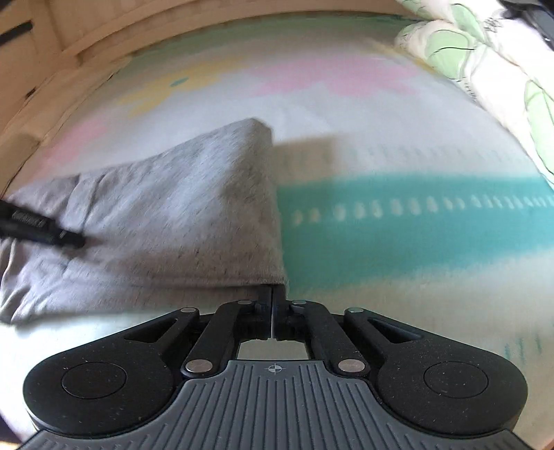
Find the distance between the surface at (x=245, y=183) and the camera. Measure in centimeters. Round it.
About 19 centimeters.

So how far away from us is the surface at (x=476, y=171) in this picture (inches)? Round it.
I'd say 8 inches.

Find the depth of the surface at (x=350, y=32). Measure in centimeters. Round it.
About 59 centimeters from the camera.

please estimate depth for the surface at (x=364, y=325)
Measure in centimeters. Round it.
It's 8 centimeters away.

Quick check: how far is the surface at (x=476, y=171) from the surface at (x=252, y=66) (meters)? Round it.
Close to 0.46 meters.

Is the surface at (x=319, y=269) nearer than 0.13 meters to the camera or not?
No

